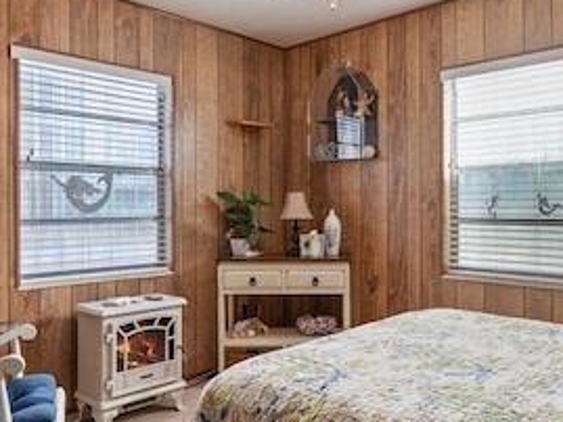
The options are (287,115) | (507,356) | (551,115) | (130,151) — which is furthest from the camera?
(287,115)

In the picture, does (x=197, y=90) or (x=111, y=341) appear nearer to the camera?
(x=111, y=341)

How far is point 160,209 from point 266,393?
2534 mm

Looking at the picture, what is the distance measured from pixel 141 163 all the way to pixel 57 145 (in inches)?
22.1

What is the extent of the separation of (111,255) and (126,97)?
103 centimetres

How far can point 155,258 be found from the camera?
403cm

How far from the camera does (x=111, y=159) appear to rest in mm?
3816

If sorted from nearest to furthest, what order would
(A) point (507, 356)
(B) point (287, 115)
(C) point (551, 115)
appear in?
(A) point (507, 356) < (C) point (551, 115) < (B) point (287, 115)

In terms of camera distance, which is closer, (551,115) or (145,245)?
(551,115)

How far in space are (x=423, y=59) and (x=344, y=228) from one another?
1.34 meters

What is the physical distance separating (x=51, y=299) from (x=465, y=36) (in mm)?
2925

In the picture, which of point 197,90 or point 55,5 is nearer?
point 55,5

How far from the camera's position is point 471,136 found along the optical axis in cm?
352

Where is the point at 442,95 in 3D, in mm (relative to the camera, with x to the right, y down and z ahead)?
(1038, -745, 3606)

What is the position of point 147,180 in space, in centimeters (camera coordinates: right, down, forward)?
(-88, -21, 399)

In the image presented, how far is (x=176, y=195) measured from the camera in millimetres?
4072

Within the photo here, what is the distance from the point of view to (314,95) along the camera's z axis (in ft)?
13.7

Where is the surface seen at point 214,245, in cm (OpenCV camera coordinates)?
(-47, 25, 431)

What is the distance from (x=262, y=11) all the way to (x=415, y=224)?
174 cm

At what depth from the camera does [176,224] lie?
13.4 ft

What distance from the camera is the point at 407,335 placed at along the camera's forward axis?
2232mm

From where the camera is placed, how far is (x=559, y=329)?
228 centimetres

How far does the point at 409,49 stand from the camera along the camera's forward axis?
378cm
